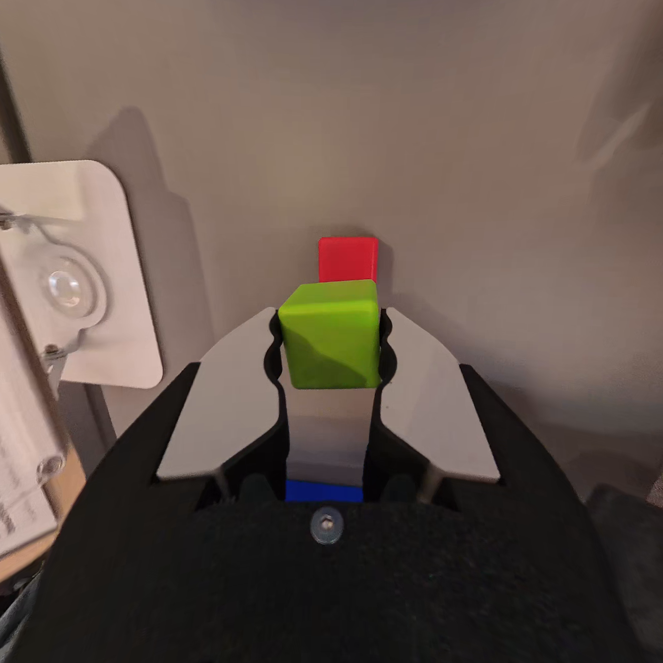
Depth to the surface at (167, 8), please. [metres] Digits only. 0.201
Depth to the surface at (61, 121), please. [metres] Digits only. 0.241
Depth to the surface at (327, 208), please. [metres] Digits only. 0.226
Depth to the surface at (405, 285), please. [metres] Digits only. 0.234
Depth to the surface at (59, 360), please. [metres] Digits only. 0.289
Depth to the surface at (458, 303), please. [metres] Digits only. 0.231
